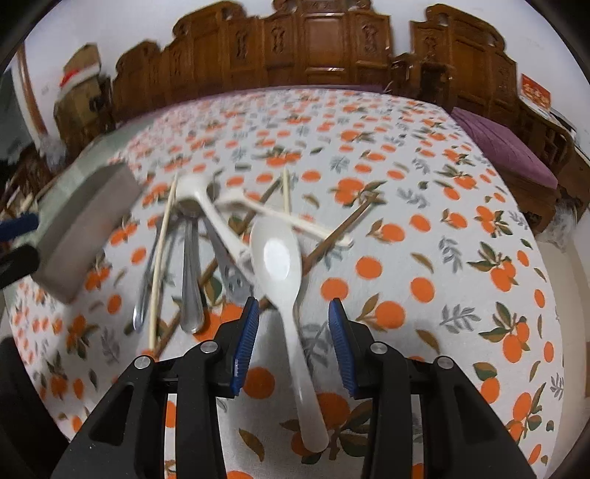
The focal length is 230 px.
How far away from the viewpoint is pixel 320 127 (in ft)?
1.069

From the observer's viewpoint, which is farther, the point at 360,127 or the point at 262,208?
the point at 360,127

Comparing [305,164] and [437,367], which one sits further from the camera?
[305,164]

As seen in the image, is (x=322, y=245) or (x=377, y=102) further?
(x=377, y=102)

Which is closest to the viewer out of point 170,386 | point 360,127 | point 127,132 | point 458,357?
point 170,386

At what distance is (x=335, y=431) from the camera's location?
9.9 centimetres

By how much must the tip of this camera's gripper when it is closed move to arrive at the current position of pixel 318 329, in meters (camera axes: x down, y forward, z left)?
(0.016, 0.012, -0.015)

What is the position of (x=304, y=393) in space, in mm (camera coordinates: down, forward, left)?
(81, 108, -6)

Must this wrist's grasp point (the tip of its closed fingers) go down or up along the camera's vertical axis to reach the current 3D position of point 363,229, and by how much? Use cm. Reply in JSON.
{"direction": "up", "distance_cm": 5.3}

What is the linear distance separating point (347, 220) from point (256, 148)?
0.614ft

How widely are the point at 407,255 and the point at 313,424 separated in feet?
0.464

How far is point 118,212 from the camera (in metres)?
0.232

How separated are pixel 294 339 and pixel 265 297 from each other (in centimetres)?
4.1

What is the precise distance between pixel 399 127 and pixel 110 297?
475 millimetres

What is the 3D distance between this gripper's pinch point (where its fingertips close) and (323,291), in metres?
0.035

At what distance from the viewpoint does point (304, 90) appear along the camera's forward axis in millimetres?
508

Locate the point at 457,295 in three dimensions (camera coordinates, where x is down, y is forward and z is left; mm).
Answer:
(36, 140, -128)

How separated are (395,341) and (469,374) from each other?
0.066 meters

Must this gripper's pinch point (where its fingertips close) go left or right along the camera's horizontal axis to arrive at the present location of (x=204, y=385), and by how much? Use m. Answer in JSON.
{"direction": "left", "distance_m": 0.029}

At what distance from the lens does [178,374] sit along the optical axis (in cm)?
6.5

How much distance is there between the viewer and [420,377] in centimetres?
6.4

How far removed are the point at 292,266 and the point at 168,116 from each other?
702mm

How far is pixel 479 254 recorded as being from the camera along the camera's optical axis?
0.159 metres

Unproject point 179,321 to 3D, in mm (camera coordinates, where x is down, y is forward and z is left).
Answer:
(55, 151, 86)

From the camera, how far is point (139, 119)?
3.804 feet

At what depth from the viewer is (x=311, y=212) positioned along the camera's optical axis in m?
0.207

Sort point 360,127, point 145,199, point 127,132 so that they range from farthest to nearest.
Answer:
point 127,132 > point 360,127 > point 145,199
